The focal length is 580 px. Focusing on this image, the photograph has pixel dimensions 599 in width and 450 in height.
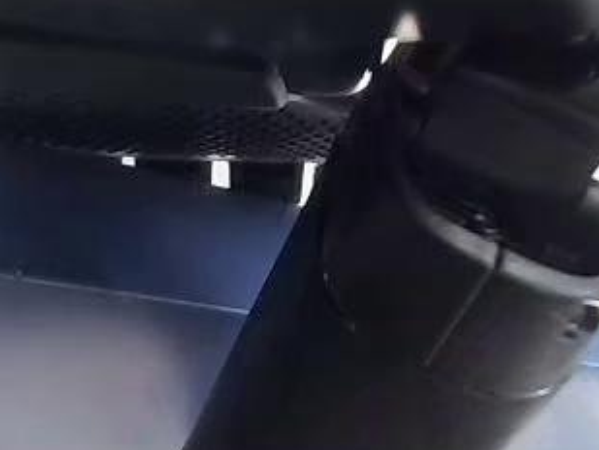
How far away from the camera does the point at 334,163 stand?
58 millimetres

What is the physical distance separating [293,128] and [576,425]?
0.077m

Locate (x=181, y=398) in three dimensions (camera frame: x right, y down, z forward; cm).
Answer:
(-2.0, 2.9, 9.4)

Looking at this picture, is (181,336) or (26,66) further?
(181,336)

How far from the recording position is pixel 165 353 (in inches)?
3.50

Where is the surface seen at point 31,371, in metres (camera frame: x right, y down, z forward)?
(-0.044, 0.024, 0.090)

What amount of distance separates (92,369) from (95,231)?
2.2cm

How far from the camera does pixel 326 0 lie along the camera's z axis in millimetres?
51

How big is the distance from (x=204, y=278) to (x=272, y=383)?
3.3cm

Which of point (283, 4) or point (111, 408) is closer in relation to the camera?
point (283, 4)

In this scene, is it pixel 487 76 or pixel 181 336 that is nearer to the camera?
pixel 487 76

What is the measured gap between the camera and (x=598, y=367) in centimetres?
9.8

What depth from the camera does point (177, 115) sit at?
0.253ft

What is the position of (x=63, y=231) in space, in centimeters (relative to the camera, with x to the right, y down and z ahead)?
(-3.7, 0.1, 8.9)

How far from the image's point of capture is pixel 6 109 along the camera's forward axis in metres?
0.076

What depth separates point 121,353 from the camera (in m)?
0.088

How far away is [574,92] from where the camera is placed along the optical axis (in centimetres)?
5.4

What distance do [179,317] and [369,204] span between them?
0.044 m

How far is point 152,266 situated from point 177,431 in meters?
0.033

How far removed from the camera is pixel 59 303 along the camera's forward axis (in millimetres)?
83

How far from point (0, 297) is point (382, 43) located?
0.063m
